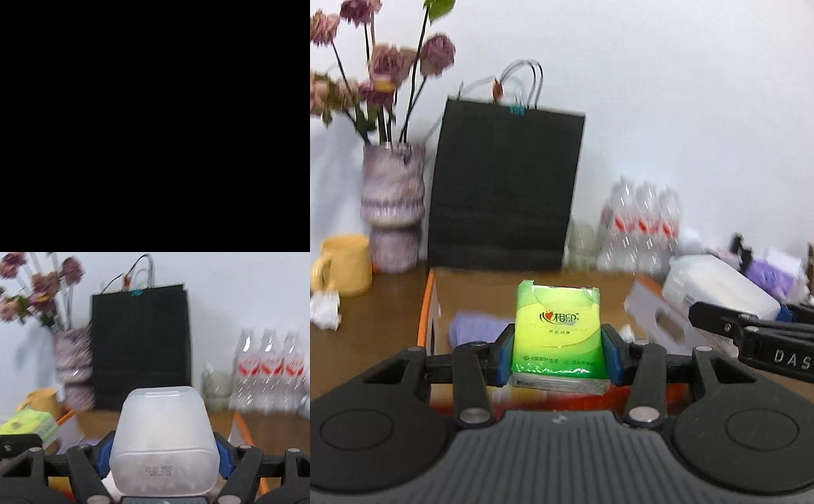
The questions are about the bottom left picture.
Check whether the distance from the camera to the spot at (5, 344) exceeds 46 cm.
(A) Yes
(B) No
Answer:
A
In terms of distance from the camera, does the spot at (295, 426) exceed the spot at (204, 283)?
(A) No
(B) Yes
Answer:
A
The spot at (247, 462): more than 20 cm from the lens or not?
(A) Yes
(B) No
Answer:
B
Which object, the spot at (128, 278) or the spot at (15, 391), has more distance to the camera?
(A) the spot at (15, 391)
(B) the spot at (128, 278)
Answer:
A
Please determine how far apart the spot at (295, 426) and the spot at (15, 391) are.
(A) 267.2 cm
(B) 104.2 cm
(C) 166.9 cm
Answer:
B
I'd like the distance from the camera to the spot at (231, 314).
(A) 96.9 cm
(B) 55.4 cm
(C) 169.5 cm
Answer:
B
